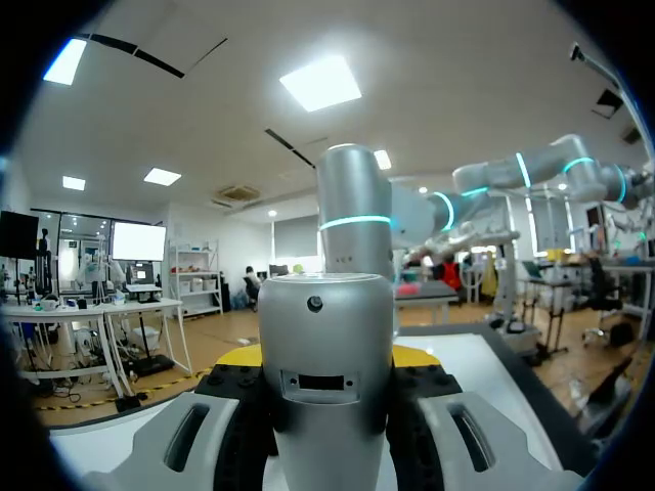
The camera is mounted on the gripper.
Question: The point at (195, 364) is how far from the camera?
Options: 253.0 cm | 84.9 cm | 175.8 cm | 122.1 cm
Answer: 175.8 cm

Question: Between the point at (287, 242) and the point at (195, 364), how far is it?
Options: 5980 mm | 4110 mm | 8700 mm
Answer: 4110 mm

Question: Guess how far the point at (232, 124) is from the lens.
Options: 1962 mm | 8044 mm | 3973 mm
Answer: 1962 mm

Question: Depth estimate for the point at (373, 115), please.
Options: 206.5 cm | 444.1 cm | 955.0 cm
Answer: 206.5 cm

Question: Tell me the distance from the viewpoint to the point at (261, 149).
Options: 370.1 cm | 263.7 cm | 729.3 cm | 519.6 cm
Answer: 263.7 cm

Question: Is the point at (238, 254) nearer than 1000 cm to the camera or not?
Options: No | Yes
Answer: Yes

